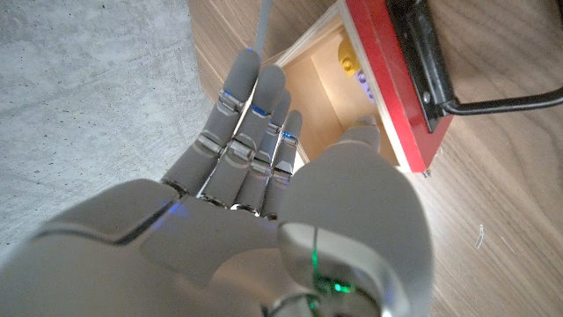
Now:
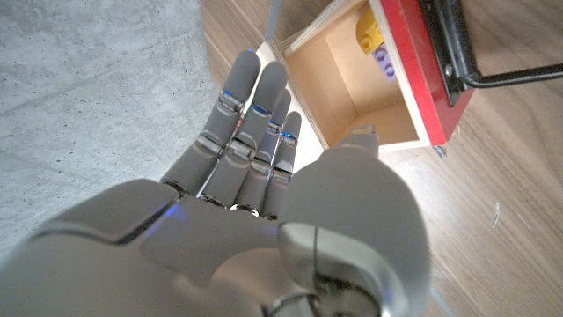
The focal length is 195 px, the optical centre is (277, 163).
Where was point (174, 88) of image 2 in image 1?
[164, 98]
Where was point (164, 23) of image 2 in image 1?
[154, 35]
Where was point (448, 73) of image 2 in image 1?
[426, 100]
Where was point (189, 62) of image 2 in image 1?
[179, 73]
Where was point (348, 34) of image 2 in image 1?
[332, 54]
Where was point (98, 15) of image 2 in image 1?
[83, 26]
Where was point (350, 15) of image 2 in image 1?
[333, 36]
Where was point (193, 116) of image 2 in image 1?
[183, 126]
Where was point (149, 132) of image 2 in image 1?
[136, 142]
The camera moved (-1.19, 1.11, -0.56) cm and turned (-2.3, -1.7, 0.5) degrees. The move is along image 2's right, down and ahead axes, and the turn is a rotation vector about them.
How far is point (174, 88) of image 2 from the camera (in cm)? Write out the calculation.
In image 1: (164, 98)
Lens distortion: small, but non-square pixels can throw off triangulation
Depth: about 62.2 cm
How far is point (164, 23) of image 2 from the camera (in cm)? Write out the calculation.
In image 1: (154, 35)
Lens distortion: small, but non-square pixels can throw off triangulation
Depth: about 44.4 cm
